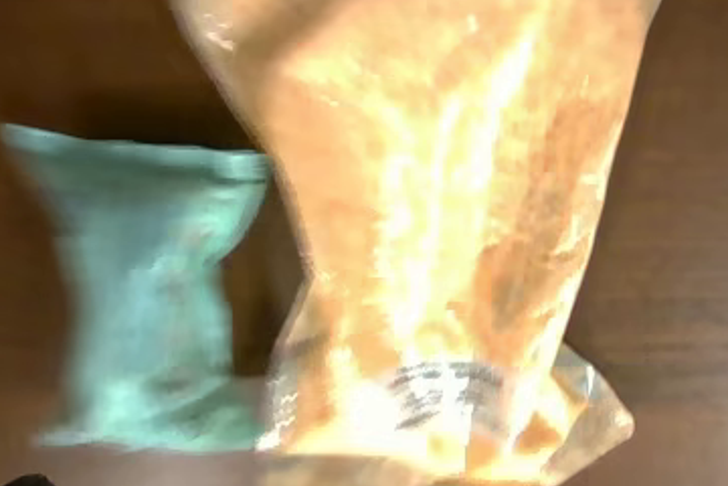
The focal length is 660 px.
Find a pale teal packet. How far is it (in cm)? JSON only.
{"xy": [150, 205], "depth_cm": 22.1}
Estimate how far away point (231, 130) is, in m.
0.241
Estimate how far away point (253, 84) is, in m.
0.208
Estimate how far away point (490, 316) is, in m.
0.231
